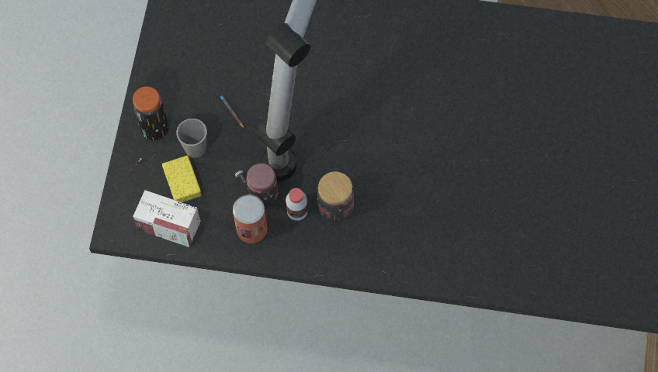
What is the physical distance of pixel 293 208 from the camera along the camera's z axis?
9.878 ft

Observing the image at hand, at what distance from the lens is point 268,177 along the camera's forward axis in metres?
3.005

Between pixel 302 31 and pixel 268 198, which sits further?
pixel 268 198

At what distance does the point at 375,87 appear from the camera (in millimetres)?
3196

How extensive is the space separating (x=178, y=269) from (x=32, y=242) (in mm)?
423

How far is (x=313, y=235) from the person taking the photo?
3056mm

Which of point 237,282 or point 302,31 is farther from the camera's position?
point 237,282

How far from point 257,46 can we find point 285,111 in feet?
1.393

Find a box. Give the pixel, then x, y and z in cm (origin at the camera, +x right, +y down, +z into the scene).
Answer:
[167,218], at (-34.2, 7.0, 299.1)

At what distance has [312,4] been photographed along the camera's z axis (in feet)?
8.962

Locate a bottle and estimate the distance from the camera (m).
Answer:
[296,204], 3.005 m

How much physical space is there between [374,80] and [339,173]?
0.301 m

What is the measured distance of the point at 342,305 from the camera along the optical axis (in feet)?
12.858

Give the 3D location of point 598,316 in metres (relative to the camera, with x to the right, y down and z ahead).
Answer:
(0.567, 0.275, 2.976)

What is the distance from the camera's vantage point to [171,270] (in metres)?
3.967

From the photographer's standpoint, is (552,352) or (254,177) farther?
(552,352)

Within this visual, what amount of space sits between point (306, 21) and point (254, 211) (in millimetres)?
453

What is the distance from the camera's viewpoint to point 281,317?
3.908 metres

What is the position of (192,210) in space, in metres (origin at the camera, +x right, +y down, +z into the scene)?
(-0.288, 0.052, 2.998)
